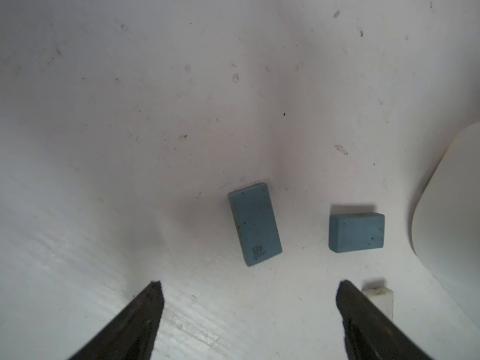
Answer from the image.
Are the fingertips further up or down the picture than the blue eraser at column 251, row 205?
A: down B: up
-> A
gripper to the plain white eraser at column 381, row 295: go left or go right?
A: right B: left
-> A
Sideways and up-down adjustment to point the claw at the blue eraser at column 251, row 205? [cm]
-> right 0.3 centimetres; up 1.7 centimetres
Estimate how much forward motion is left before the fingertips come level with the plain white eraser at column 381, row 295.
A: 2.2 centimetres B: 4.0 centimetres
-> B
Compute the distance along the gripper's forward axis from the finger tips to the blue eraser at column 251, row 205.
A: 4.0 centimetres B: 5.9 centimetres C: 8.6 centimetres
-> A
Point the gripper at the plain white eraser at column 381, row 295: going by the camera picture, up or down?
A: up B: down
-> B
